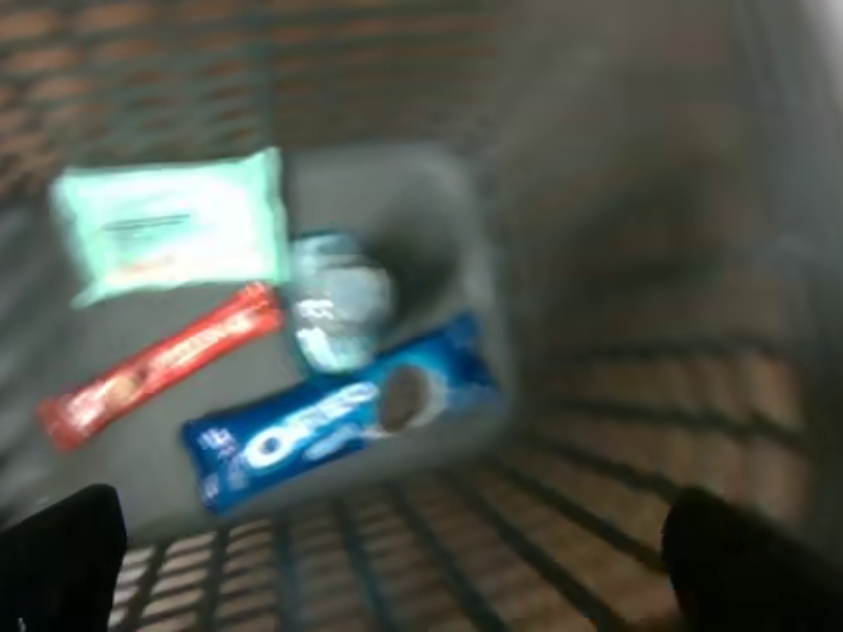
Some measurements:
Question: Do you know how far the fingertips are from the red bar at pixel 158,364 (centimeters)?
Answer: ~30.3 cm.

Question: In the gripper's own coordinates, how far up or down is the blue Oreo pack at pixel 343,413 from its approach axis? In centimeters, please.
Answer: Down 14.2 cm.

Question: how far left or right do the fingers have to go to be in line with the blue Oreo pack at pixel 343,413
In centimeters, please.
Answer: Left 3.0 cm.

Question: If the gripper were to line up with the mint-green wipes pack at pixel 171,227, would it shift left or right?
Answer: Left.

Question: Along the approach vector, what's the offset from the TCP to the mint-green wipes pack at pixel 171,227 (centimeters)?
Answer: ~26.9 cm.

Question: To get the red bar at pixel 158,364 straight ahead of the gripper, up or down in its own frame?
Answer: Down.

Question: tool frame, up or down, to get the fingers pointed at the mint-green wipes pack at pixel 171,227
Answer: Down.

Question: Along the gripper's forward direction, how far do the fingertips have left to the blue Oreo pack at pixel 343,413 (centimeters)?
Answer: ~22.7 cm.

